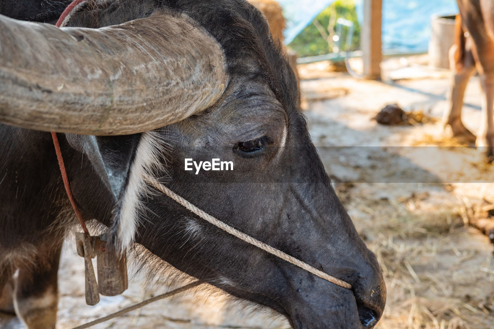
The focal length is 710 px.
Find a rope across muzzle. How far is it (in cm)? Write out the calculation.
Location: (243, 235)
Edges: (144, 177), (350, 287)
Span in pixels = √((350 - 144)² + (287 - 177)²) = 234 px
Actual span ≈ 39.9 cm
Distance = focal length × actual span / span in pixels = 710 × 39.9 / 234 = 121.1 cm
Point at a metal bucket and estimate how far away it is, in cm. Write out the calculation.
Location: (441, 40)
Edges: (438, 67), (444, 16)
Span in pixels = √((444 - 438)² + (67 - 16)²) = 51 px
Actual span ≈ 33.3 cm
Distance = focal length × actual span / span in pixels = 710 × 33.3 / 51 = 463.6 cm
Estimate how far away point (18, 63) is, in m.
0.877
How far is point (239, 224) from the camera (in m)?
1.218
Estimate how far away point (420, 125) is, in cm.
344.9
